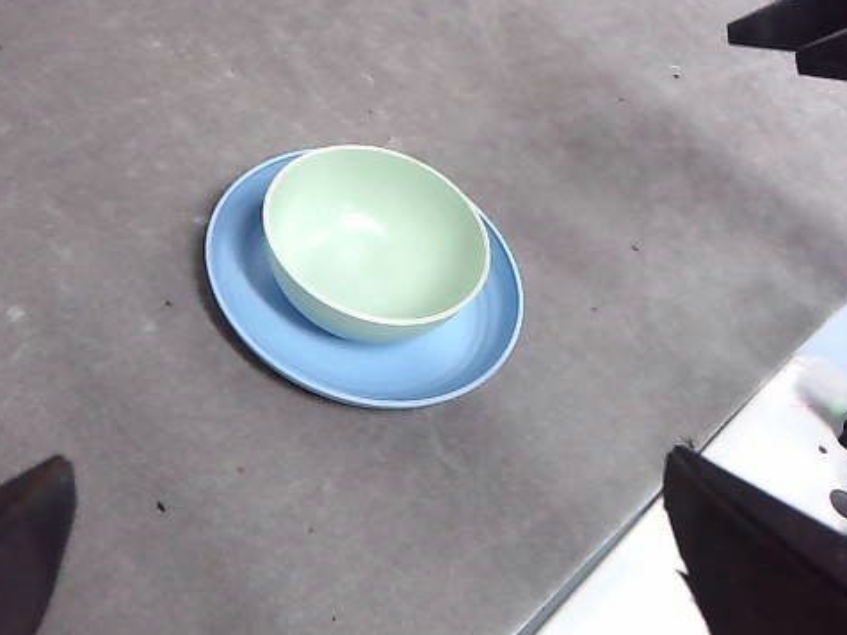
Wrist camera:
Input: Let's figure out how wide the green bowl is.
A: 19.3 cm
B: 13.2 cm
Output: B: 13.2 cm
